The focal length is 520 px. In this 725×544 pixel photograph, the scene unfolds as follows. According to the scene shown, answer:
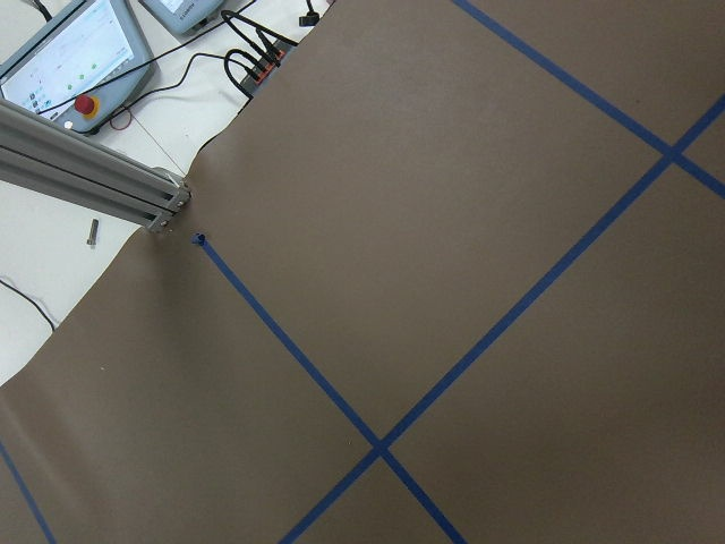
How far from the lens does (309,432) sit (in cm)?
55.6

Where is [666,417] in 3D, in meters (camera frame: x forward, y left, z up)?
(0.451, -0.261, -0.127)

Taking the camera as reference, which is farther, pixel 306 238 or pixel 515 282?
pixel 306 238

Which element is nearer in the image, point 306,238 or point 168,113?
point 306,238

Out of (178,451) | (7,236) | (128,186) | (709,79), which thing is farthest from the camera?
(7,236)

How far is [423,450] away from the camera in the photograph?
1.687ft

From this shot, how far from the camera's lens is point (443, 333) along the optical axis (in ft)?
1.722

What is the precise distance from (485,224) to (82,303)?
1.717 feet

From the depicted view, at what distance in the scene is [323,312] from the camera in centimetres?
57.1

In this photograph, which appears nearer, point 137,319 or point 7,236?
point 137,319

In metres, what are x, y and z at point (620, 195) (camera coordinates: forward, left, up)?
(0.490, -0.240, 0.070)

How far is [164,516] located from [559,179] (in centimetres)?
56.5

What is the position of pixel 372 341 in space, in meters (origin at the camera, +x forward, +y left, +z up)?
(0.548, -0.009, -0.075)

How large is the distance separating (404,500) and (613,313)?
266mm

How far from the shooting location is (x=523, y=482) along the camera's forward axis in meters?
0.481

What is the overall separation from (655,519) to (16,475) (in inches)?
29.19

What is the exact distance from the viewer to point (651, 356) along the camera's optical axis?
0.462 metres

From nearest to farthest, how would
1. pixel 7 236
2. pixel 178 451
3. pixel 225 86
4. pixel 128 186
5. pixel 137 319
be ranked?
pixel 128 186 → pixel 178 451 → pixel 137 319 → pixel 225 86 → pixel 7 236

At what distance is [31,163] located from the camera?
46.9cm

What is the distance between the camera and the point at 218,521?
1.889ft

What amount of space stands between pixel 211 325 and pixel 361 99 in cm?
31.5

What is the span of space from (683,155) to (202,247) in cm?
51.9

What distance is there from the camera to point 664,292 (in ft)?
1.529
